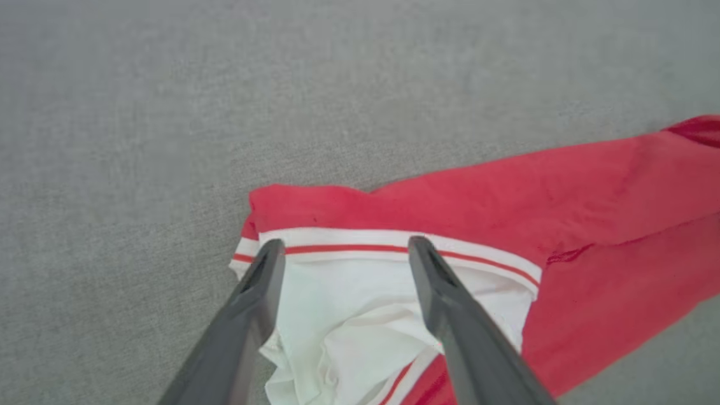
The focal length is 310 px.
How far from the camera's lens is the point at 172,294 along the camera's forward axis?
0.577ft

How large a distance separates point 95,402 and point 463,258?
0.213 metres

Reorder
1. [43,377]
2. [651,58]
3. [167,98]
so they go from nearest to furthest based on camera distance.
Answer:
1. [43,377]
2. [167,98]
3. [651,58]

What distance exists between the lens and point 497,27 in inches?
10.97

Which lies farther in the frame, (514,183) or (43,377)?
(514,183)

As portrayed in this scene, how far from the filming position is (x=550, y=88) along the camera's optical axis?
265mm

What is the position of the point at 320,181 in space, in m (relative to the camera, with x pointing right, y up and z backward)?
(-0.025, 0.014, -0.206)

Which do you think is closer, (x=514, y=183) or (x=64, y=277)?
(x=64, y=277)

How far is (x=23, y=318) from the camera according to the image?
0.159m

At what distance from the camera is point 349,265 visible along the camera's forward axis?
172mm

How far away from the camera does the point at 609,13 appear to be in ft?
1.066

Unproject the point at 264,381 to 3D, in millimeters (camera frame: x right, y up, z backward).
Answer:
(-52, -99, -171)

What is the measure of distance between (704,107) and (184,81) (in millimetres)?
487

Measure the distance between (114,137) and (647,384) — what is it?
0.424 meters

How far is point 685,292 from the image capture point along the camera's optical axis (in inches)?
9.56

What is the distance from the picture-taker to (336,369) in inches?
6.30

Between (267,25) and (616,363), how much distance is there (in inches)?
14.52

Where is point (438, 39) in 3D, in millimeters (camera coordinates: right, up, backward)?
(67, 138, -261)

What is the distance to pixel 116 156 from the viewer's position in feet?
0.627

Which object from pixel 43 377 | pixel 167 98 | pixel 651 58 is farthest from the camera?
pixel 651 58

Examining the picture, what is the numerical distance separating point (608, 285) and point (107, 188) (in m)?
0.351

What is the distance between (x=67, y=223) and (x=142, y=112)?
82 millimetres
